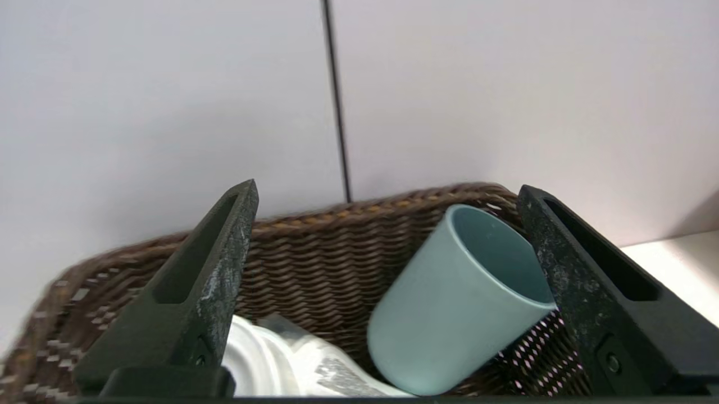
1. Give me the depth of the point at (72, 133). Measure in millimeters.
About 182mm from the camera.
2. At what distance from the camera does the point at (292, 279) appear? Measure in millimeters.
Estimated at 251mm.
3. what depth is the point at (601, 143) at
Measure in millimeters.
Roughly 253mm.
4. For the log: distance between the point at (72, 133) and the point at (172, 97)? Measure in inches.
My estimate is 2.2in.
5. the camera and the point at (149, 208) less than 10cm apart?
no
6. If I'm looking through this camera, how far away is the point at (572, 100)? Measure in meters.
I'd estimate 0.225m.
